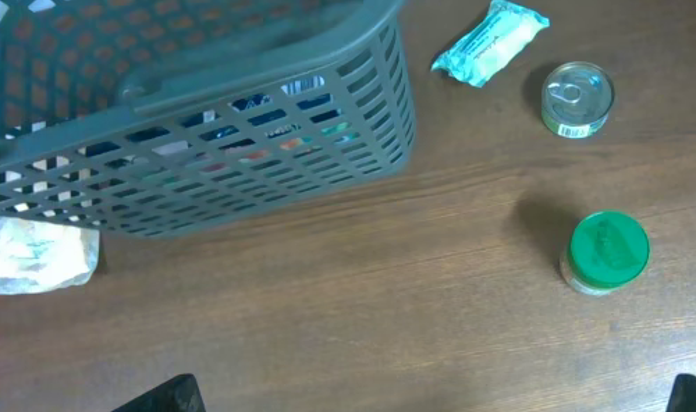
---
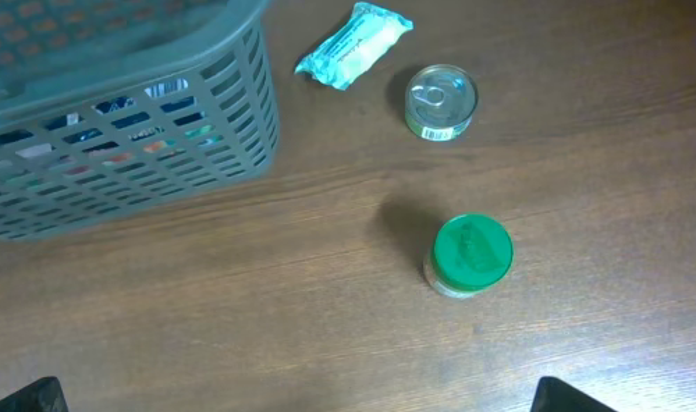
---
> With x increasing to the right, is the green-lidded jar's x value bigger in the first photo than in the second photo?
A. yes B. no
A
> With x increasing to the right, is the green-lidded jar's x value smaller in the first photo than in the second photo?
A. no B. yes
A
